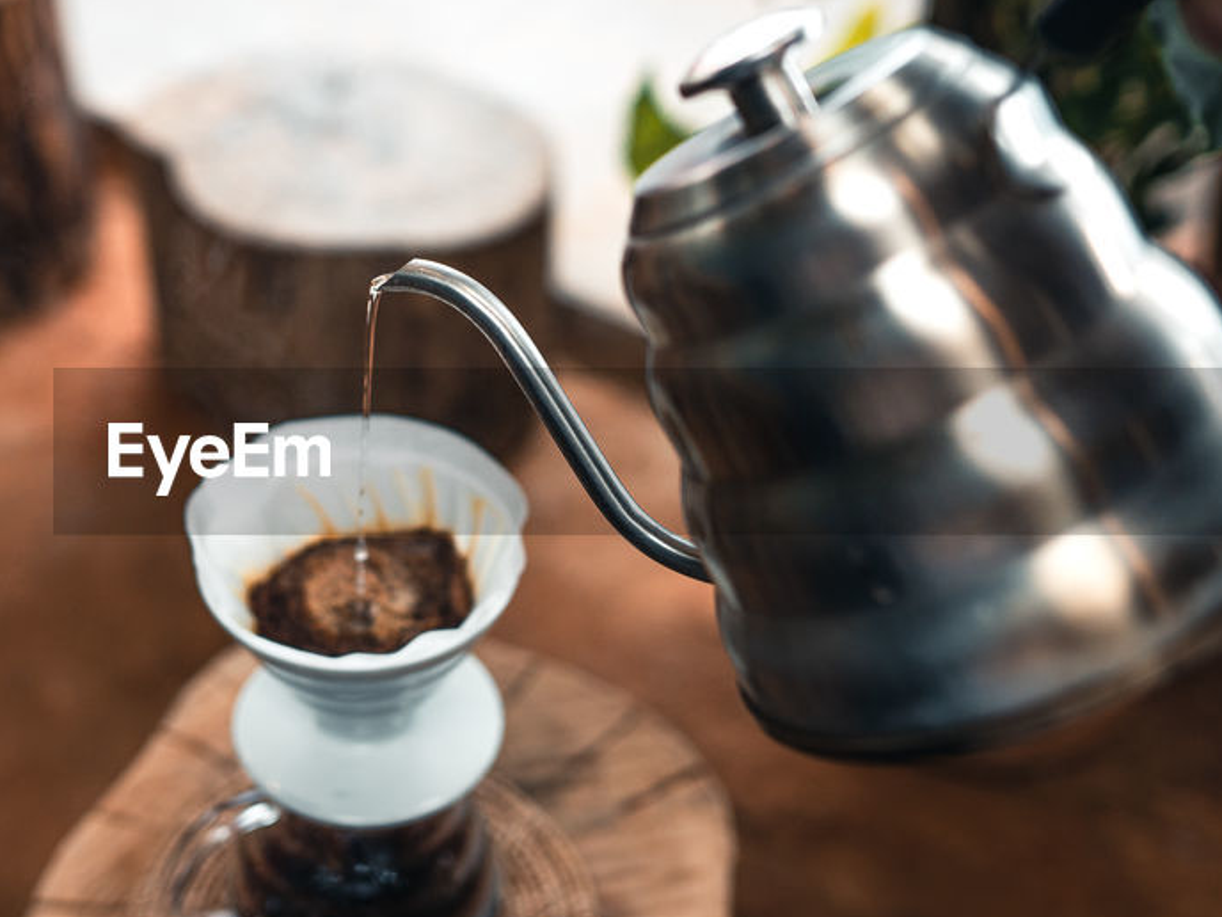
**I want to know how far the white ceramic pour-over dripper seen at (363, 697) is from the camera.
a. 29.5cm b. 56.9cm**
b

**What's the distance from my viewpoint to the paper coffee filter seen at (386, 502)?
a. 33.7cm b. 60.5cm**
b

**How much greater is the camera distance to the point at (192, 779) than to the stainless steel gooseneck kettle seen at (936, 404)?
a. 36.0cm b. 17.7cm c. 149.5cm d. 73.4cm**
a

**Can you estimate how far the paper coffee filter seen at (386, 502) is from the stainless steel gooseneck kettle seen at (936, 404)?
a. 42.2cm b. 24.9cm**
b

**Find the depth of the point at (322, 781).
a. 14.6cm b. 119.9cm c. 29.4cm d. 59.4cm**
d

**How far away from the viewer does the point at (331, 523) sit?
a. 60.7cm b. 35.9cm c. 12.6cm d. 21.3cm**
a

